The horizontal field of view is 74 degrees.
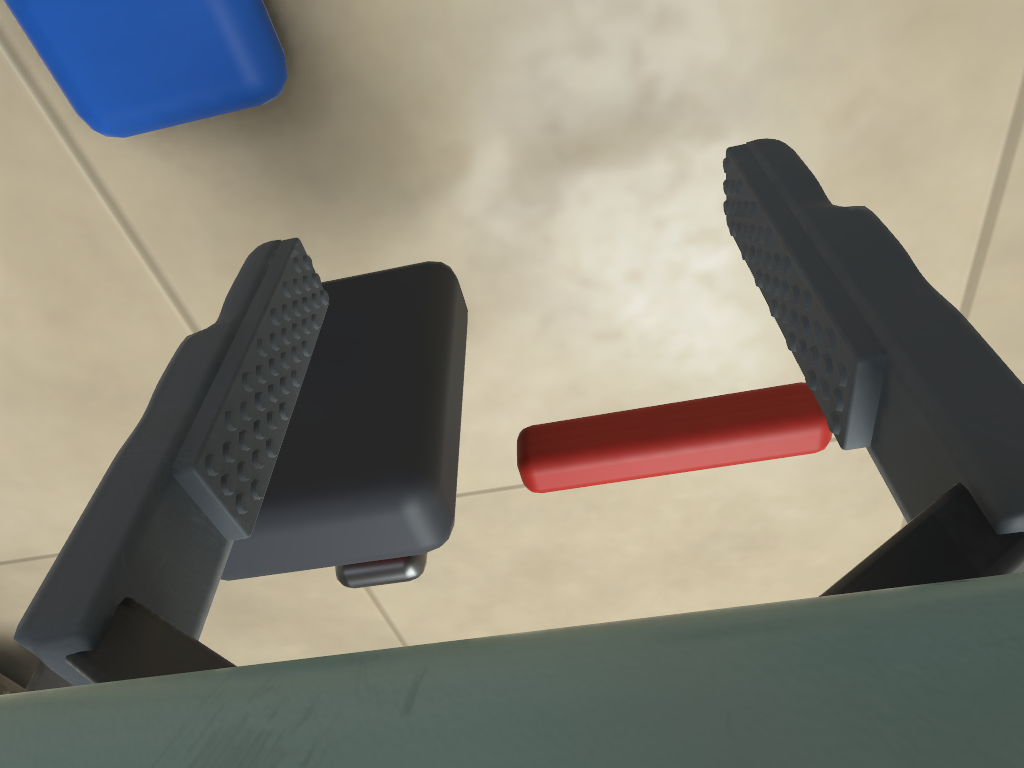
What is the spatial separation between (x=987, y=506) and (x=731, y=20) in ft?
1.352

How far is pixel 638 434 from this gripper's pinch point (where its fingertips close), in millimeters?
227

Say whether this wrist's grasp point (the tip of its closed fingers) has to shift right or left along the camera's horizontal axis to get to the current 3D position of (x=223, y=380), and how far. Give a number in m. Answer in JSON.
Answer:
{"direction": "left", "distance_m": 0.043}

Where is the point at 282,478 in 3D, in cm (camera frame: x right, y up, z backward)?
(-9.5, -3.9, -27.9)

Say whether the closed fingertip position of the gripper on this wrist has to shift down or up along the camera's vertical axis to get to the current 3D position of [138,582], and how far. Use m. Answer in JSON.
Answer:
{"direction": "down", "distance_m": 0.053}

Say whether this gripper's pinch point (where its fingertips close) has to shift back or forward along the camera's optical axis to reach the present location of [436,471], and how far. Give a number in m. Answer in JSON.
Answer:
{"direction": "forward", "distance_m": 0.147}

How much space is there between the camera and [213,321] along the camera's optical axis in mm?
536

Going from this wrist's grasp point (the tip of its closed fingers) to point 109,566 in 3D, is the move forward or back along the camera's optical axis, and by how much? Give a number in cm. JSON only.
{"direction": "back", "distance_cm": 5.6}

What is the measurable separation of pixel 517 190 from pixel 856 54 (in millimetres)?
222

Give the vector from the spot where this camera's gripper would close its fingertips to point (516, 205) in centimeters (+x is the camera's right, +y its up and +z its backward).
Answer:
(0.3, 9.4, -34.1)

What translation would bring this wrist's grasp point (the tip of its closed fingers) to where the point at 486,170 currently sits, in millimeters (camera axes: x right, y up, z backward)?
(-17, 113, -324)

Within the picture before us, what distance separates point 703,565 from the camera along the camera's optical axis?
77.0 cm

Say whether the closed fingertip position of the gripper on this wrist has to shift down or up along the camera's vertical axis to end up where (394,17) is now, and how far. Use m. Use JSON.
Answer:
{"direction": "up", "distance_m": 0.183}

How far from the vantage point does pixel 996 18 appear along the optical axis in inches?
15.60

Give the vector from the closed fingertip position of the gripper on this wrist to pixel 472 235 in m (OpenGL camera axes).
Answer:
(-0.028, 0.077, -0.356)

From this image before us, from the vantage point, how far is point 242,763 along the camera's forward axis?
40mm

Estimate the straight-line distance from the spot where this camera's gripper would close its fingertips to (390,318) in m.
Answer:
0.227

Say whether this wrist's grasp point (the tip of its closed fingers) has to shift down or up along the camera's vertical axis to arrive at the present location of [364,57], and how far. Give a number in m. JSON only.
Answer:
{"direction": "up", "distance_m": 0.166}

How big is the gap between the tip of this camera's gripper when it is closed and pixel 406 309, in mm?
228

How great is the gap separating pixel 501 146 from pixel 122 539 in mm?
407
